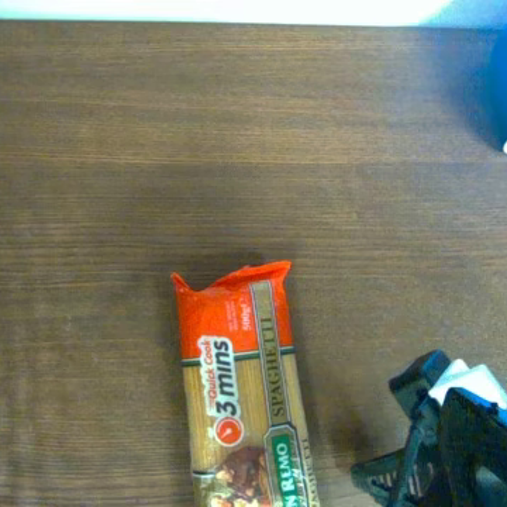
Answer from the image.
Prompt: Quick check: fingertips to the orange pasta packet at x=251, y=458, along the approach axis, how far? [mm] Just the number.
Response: 148

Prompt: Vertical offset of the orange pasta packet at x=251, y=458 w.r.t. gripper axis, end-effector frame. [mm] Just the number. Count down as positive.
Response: +190

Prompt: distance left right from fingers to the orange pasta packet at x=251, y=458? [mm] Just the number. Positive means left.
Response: -23

